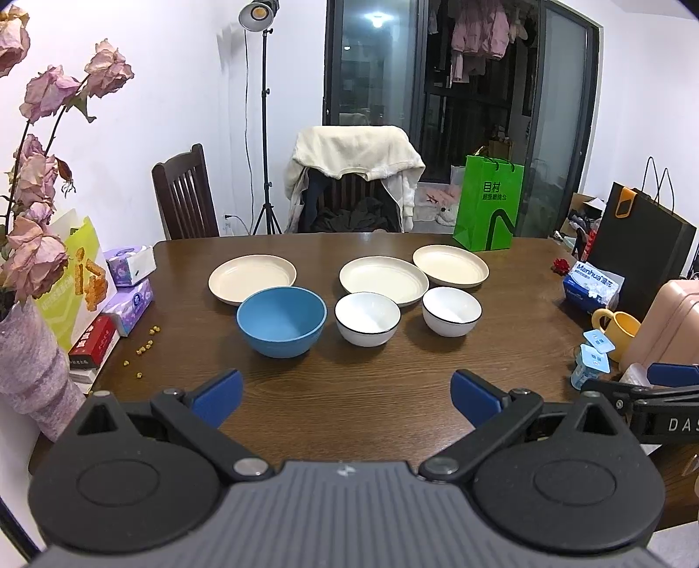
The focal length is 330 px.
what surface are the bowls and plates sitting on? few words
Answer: A dark brown wooden table
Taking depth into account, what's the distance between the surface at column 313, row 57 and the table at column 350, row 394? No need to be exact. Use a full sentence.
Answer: The Euclidean distance from the surface at column 313, row 57 to the table at column 350, row 394 measures 2004 millimeters.
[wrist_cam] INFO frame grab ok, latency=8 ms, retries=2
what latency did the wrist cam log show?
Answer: 8 ms
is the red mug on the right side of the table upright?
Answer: The mug on the right is yellow, not red, and it is upright.
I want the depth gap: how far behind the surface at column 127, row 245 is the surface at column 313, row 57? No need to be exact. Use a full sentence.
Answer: From the camera, the surface at column 313, row 57 is more distant than the surface at column 127, row 245 by 920 millimeters.
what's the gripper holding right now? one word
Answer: Nothing
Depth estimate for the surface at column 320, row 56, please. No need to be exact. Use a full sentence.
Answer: The surface at column 320, row 56 has a depth from the camera of 1659 millimeters.
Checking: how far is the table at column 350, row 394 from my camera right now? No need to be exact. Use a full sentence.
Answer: The table at column 350, row 394 lies at roughly 485 millimeters from the camera.
